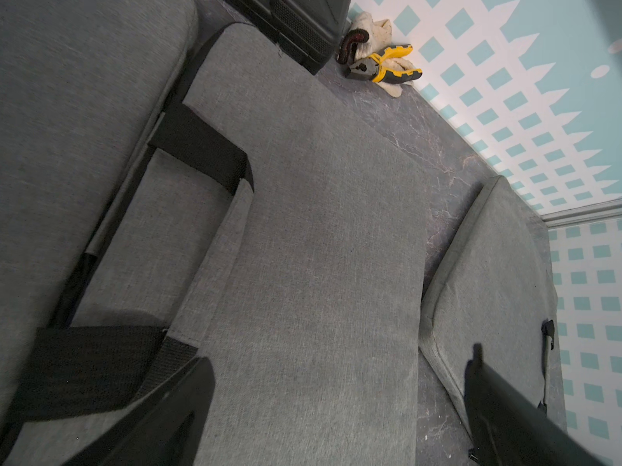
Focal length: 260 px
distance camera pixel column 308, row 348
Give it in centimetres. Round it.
20 cm
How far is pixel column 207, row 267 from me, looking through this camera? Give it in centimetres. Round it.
18 cm
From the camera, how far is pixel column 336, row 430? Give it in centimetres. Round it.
20 cm
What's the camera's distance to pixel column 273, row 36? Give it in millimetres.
266 mm
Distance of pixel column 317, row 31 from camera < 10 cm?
no
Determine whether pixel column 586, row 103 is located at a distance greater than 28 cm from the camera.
yes
